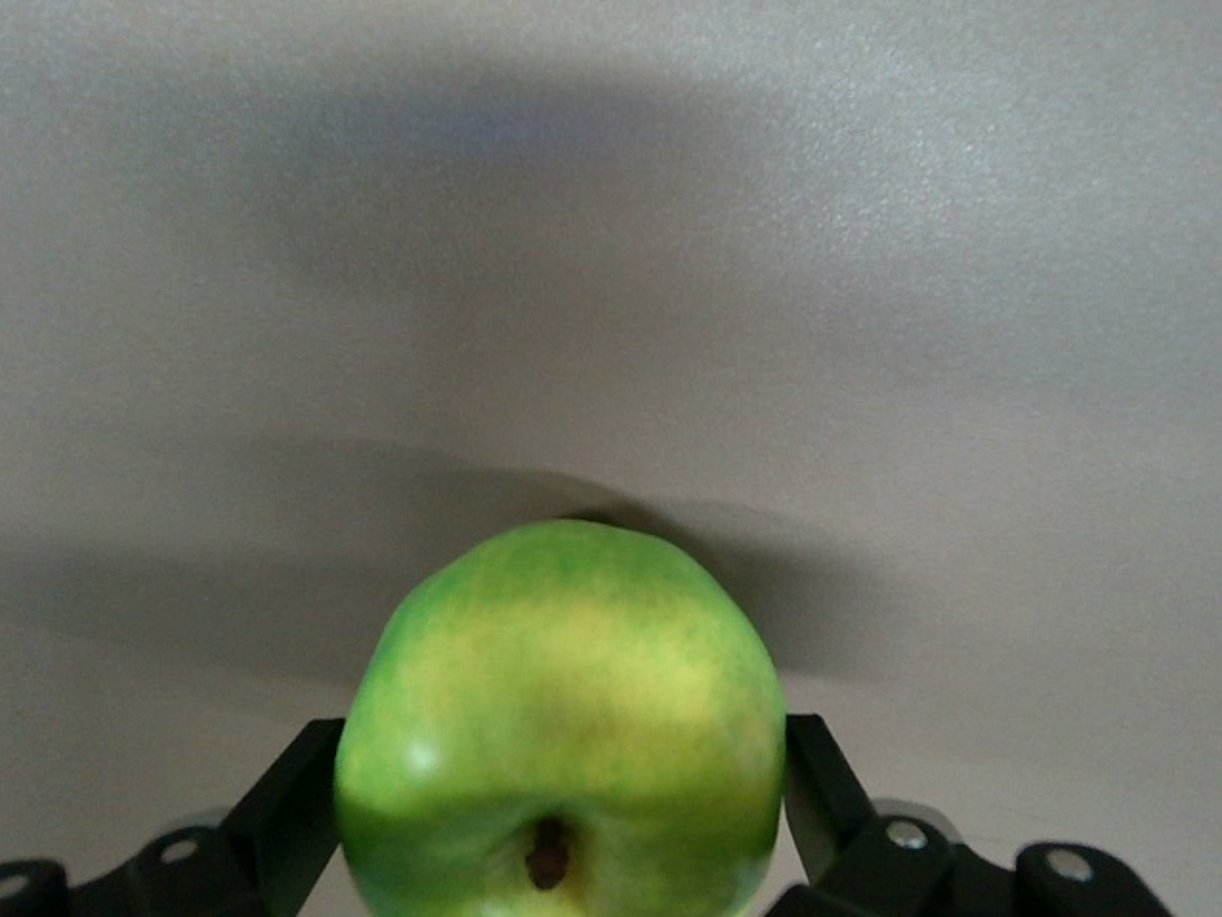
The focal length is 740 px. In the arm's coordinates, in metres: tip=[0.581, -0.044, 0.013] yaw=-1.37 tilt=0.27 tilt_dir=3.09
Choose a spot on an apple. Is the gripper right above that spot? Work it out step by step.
Apple: at (560, 738)
Spot straight below the gripper: (575, 681)
Gap right in the image ≈ 0.006 m (measured parallel to the ground, though from here the point appears left of the landing spot)
Gap up in the image ≈ 0.039 m (measured parallel to the ground, though from here the point appears below the landing spot)
Image right, in the arm's axes = (cos(yaw), sin(yaw)) = (cos(-1.37), sin(-1.37)) = (0.199, -0.980)
Image up, in the arm's axes = (-sin(yaw), cos(yaw)) = (0.980, 0.199)
Move = gap right · image right + gap up · image up = 0.006 · (0.199, -0.980) + 0.039 · (0.980, 0.199) = (0.039, 0.002) m
Goal = tip + move = (0.581, -0.044) + (0.039, 0.002) = (0.620, -0.042) m
Distance to move = √(0.039² + 0.002²) = 0.039 m
Lined up (within 0.02 m)? 0.039 ≥ 0.02, so no
